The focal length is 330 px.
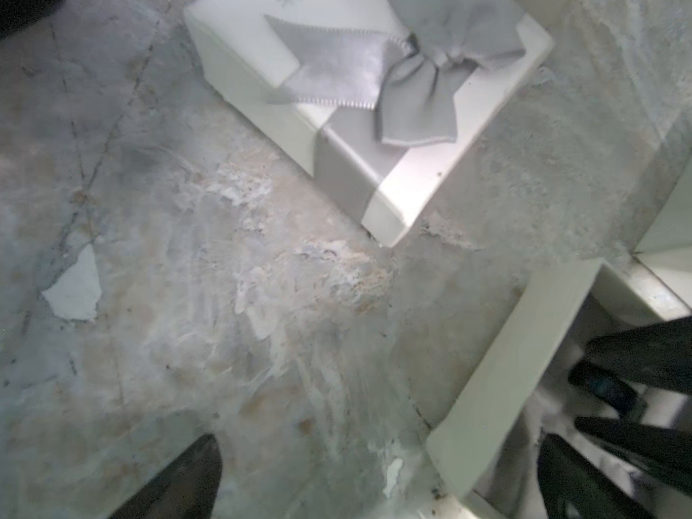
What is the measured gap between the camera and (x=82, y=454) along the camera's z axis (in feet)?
0.34

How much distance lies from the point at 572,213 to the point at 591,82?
5.9 centimetres

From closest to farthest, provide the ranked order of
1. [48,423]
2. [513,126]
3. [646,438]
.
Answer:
[646,438] → [48,423] → [513,126]

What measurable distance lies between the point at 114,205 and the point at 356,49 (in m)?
0.09

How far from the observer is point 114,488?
103 mm

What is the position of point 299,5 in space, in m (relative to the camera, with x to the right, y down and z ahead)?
(-0.011, -0.060, 0.085)

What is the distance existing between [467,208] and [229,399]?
10.3 centimetres

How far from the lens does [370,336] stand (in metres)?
0.12

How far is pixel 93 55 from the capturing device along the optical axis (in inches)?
4.68

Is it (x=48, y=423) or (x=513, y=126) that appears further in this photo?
(x=513, y=126)

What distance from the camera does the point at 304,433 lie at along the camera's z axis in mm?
109

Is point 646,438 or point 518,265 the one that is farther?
point 518,265

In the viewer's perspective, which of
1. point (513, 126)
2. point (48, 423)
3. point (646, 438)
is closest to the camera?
point (646, 438)

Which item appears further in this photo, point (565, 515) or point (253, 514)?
point (253, 514)

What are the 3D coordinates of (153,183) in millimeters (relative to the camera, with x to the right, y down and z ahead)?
(-62, -23, 115)

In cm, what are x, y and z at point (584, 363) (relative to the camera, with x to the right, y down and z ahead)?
(7.9, 3.2, 10.2)

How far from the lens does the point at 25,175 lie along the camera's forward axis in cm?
11.2

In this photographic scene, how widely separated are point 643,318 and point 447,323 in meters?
0.06

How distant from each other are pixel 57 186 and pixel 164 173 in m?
0.03

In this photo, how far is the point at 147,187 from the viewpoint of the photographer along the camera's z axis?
11.5 cm

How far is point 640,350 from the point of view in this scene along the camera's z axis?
8.2 centimetres

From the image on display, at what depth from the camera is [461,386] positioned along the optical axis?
0.12 meters

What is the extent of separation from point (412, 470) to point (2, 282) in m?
0.14
